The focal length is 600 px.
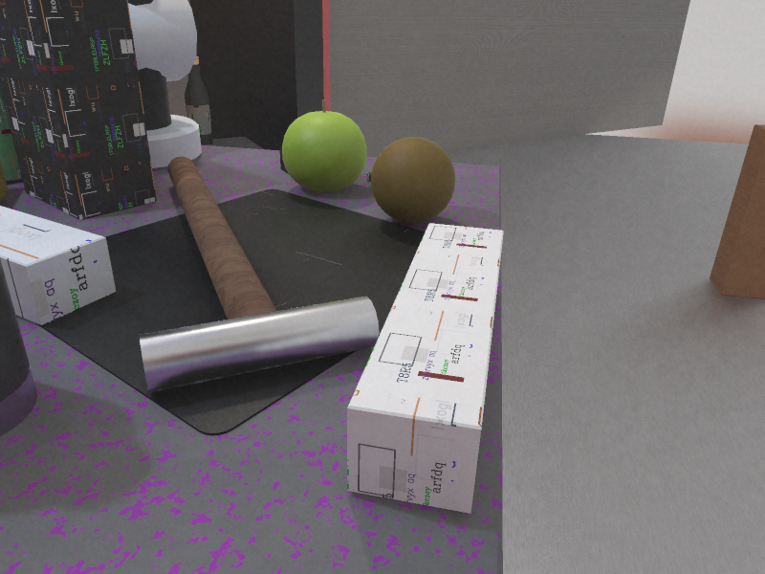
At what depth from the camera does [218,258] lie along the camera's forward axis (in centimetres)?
35.5

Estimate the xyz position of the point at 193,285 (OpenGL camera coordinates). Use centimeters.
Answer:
(-11.7, 0.1, -37.6)

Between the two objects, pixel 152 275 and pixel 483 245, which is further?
pixel 152 275

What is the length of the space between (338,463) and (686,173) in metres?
3.988

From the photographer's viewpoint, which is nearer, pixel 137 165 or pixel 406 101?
pixel 137 165

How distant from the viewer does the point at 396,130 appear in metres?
3.822

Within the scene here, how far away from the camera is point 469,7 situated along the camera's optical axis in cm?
373.2

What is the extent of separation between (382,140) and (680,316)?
2.277 meters

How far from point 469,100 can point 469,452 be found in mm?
4055

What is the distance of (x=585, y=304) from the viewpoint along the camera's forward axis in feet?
6.840

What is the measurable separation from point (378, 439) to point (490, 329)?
0.246 feet

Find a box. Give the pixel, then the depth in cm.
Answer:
[428,376], 22.5 cm

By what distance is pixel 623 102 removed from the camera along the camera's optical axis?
4731 millimetres

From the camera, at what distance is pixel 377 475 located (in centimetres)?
21.8

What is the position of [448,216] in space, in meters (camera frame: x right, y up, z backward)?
(0.055, 0.059, -0.506)

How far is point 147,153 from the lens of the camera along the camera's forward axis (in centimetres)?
50.1

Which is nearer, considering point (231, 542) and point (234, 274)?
point (231, 542)

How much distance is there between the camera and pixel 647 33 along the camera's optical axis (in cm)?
456.5
